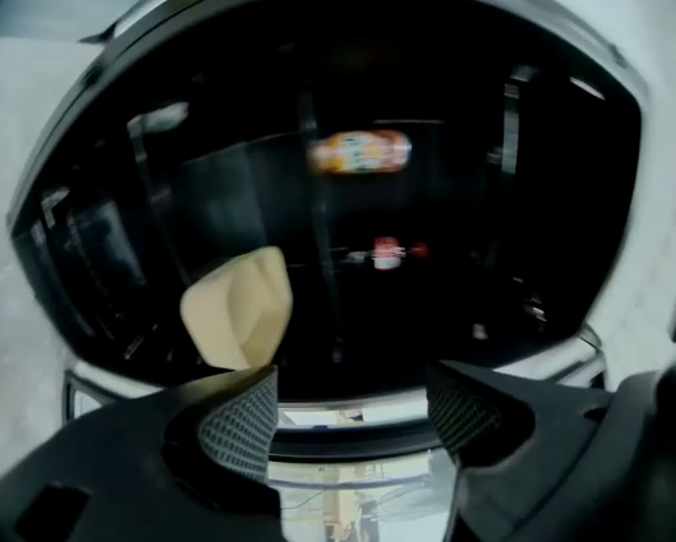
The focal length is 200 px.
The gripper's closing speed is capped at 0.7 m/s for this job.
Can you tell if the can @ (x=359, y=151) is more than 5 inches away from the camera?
Yep
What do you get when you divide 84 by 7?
12
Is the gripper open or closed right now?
The gripper is open.
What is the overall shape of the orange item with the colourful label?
Roughly cylindrical
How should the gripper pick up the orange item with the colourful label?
Grip gently across its narrow middle
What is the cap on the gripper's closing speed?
0.7 m/s
